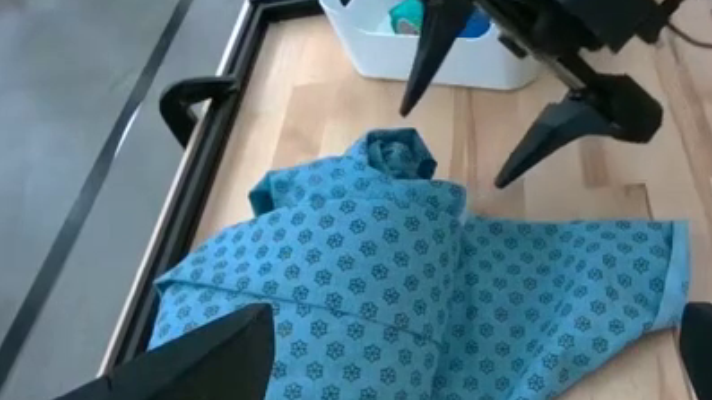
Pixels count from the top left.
Query: Let me know whether the surface at (603, 69) is farther from the camera than 20 centimeters. Answer yes or no.
Result: Yes.
Query: Any idea how far the surface at (257, 397) is from the surface at (174, 164)? Tell me briefly.
Result: Just about 189.1 centimeters.
Query: how far apart the surface at (603, 69) and the surface at (415, 187)
Tell me briefly.
Result: Straight line: 24.3 centimeters.
Query: How much distance lies between the surface at (517, 140) and the surface at (316, 345), point to point? Tell me briefly.
Result: Approximately 24.0 centimeters.
Query: Please report the distance between the lens and the surface at (415, 187). Tell me briefly.
Result: It's 34.0 centimeters away.
